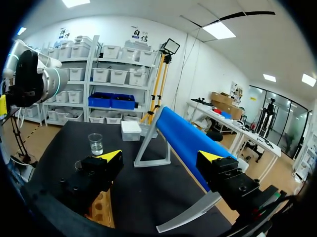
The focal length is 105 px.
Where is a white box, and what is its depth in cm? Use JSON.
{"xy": [131, 129], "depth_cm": 55.9}
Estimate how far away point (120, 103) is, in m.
1.653
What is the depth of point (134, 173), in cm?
35.6
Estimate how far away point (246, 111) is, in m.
4.157
